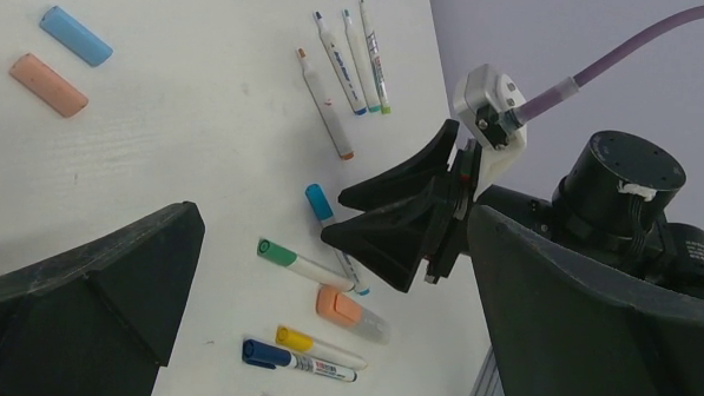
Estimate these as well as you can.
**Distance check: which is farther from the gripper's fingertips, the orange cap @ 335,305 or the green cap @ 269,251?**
orange cap

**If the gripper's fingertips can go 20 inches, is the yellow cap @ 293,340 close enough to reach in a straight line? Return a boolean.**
True

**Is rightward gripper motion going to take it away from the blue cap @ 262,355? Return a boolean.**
True

